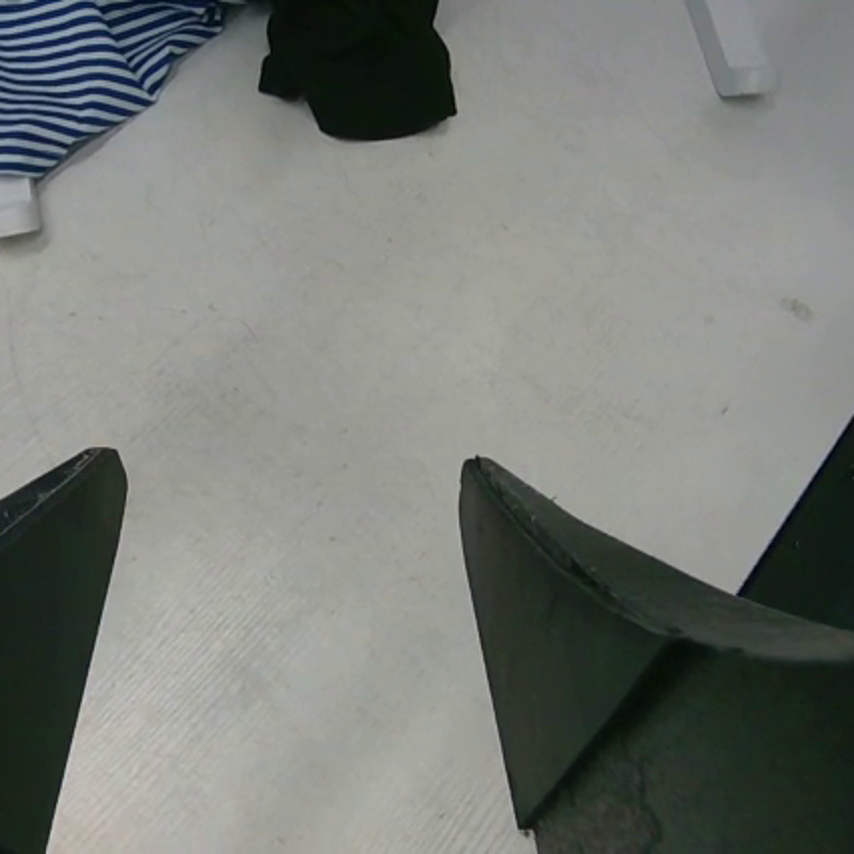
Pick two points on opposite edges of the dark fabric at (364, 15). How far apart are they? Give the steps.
Actual size ≈ 10.5 cm
Edge pixels: (272, 17), (434, 14)
Size in the image = √((434 − 272)² + (17 − 14)²) = 162 px
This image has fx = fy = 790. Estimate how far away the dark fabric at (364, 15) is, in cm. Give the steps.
Depth = focal length × actual size ÷ size in the image = 790 × 10.5 ÷ 162 = 51.2 cm
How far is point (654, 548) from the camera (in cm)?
41.1
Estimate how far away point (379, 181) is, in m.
0.497
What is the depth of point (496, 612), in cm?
12.1
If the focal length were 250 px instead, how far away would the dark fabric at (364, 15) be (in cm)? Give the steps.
Depth = focal length × actual size ÷ size in the image = 250 × 10.5 ÷ 162 = 16.2 cm
